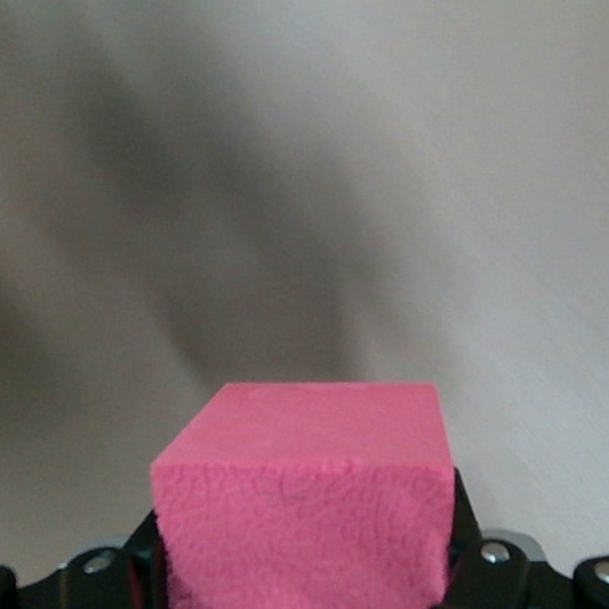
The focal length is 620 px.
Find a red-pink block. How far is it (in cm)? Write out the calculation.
Location: (303, 497)
Edges: (157, 516), (451, 516)
Size in pixels = 451 − 157 = 294 px
Physical size ≈ 5.8 cm
Depth = focal length × physical size / size in pixels = 620 × 5.8 / 294 = 12.2 cm
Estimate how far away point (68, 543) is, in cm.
28.0
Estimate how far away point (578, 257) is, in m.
0.261
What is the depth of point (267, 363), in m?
0.272
